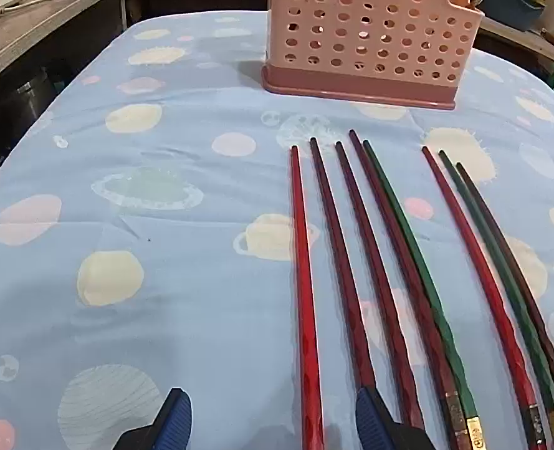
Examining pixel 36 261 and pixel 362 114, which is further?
pixel 362 114

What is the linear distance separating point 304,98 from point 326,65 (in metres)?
0.035

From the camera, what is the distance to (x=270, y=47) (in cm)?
29.8

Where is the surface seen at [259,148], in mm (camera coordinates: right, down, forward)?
(-12, -52, 256)

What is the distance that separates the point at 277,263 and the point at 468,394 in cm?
11.1

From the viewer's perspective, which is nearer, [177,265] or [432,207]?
[177,265]

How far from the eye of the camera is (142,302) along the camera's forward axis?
16.8cm

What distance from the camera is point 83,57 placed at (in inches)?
24.04

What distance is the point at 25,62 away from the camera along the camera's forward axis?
1.604 ft

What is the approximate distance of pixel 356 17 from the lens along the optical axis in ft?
0.884

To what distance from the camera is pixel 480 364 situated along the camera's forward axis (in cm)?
15.7

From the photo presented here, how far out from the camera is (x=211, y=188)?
225 mm

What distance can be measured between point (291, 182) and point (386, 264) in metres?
0.077

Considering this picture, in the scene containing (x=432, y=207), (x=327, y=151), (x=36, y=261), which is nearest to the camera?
(x=36, y=261)

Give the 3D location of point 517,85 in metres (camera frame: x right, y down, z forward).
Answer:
(0.341, -0.217, 0.450)

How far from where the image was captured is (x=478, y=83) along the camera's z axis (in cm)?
41.0

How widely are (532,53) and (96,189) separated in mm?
1027
